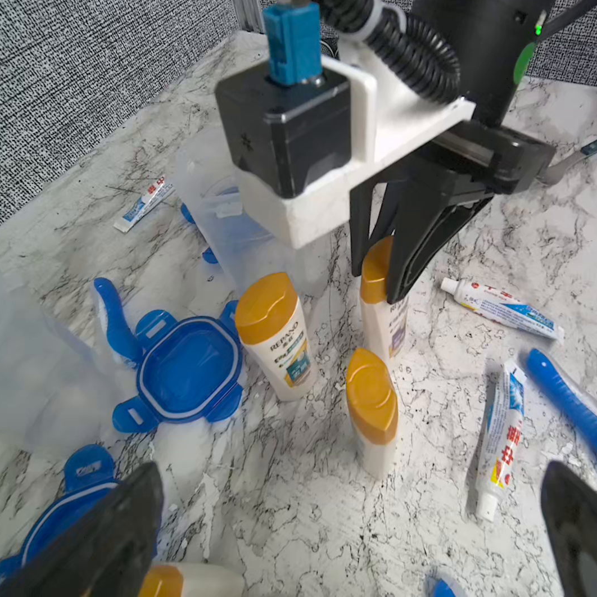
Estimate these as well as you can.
Along the gripper's forward direction, how far do the fingertips have left to the bottle near (272, 331)? (in centimetres) Return JSON.

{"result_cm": 11.3}

The bottle near (272, 331) — left of the gripper or not? Return JSON.

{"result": true}

